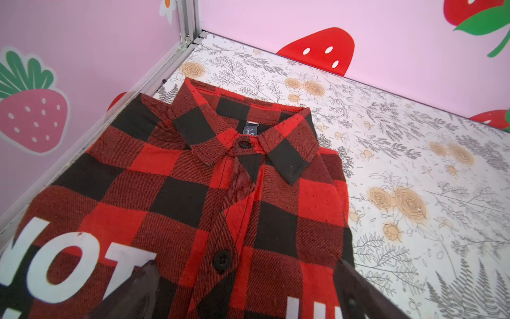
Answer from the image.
the folded red-and-black check shirt at (193, 193) horizontal side vs hand	left
fingertips to the folded red-and-black check shirt at (193, 193) along approach axis	6.9 cm
